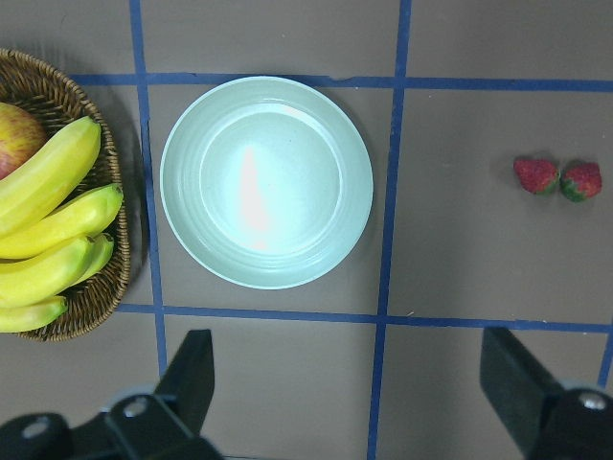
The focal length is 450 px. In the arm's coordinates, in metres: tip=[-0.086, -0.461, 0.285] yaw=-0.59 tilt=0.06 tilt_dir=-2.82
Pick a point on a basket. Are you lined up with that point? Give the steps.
Basket: at (33, 85)
Where the gripper would land: (343, 196)
Offset right in the image: about -0.284 m
Offset up in the image: about 0.107 m
Image right, in the arm's axes = (cos(yaw), sin(yaw)) = (cos(-0.59), sin(-0.59)) = (0.831, -0.556)
Image up, in the arm's axes = (-sin(yaw), cos(yaw)) = (0.556, 0.831)
Move = offset right * image right + offset up * image up = -0.284 * (0.831, -0.556) + 0.107 * (0.556, 0.831) = (-0.177, 0.247) m
Target = tip + move = (-0.086, -0.461) + (-0.177, 0.247) = (-0.263, -0.214) m
Length of the move = sqrt((-0.177)^2 + 0.247^2) = 0.304 m
Lined up (within 0.02 m)? 0.304 >= 0.02, so no
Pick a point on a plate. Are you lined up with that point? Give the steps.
Plate: at (266, 172)
Where the gripper would land: (343, 196)
Offset right in the image: about -0.073 m
Offset up in the image: about 0.022 m
Image right, in the arm's axes = (cos(yaw), sin(yaw)) = (cos(-0.59), sin(-0.59)) = (0.831, -0.556)
Image up, in the arm's axes = (-sin(yaw), cos(yaw)) = (0.556, 0.831)
Move = offset right * image right + offset up * image up = -0.073 * (0.831, -0.556) + 0.022 * (0.556, 0.831) = (-0.048, 0.059) m
Target = tip + move = (-0.086, -0.461) + (-0.048, 0.059) = (-0.134, -0.402) m
Length of the move = sqrt((-0.048)^2 + 0.059^2) = 0.076 m
Lined up (within 0.02 m)? 0.076 >= 0.02, so no
